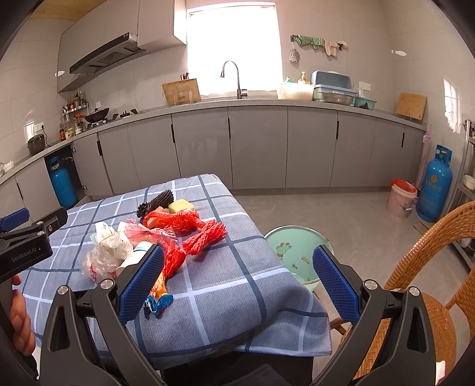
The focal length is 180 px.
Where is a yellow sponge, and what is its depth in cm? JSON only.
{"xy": [177, 205], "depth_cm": 47.9}
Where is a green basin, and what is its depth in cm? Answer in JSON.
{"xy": [294, 243], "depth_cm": 59.5}
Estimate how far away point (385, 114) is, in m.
1.060
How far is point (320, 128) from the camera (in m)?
1.211
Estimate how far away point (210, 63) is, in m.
1.461
